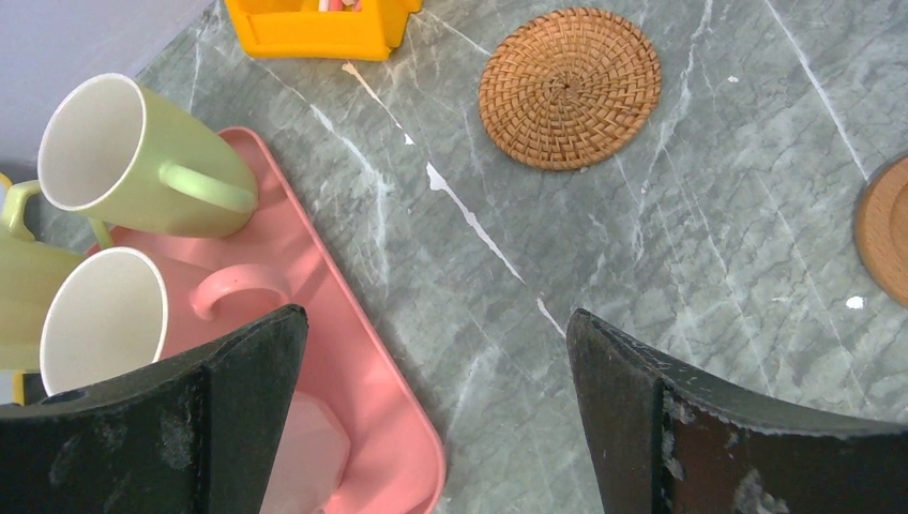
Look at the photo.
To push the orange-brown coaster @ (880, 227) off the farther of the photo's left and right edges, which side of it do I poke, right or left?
Right.
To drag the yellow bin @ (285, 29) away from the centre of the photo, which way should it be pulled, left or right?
Left.
